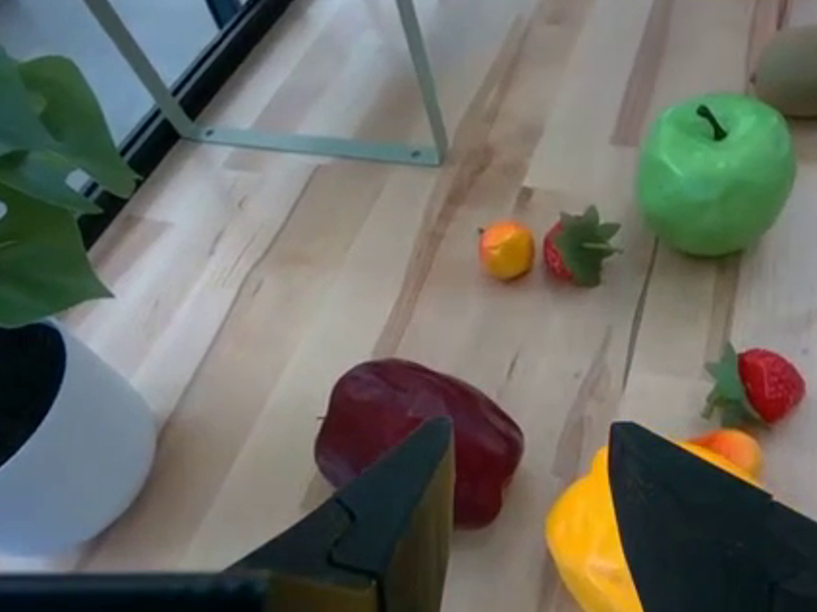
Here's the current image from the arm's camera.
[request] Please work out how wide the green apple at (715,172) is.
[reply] ~7.1 centimeters
